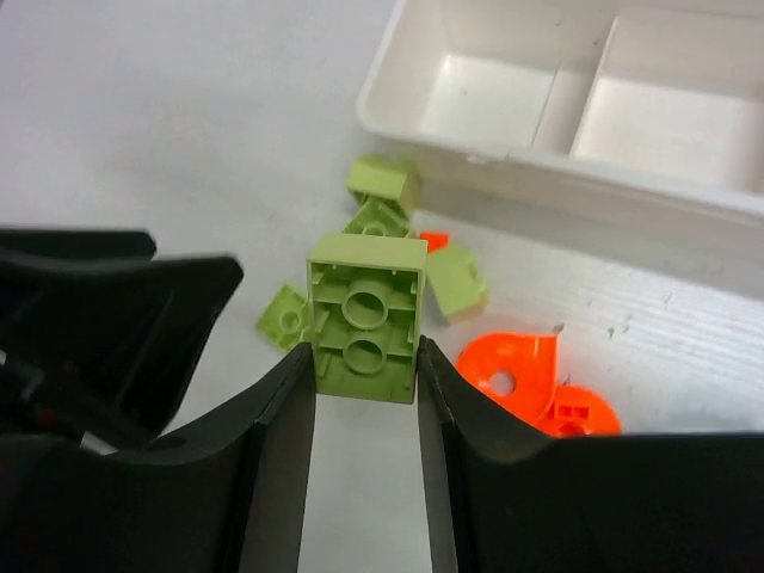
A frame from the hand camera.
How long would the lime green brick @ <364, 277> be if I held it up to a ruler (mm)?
48 mm
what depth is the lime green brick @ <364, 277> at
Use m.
0.130 m
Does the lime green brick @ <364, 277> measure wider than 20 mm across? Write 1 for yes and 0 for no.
1
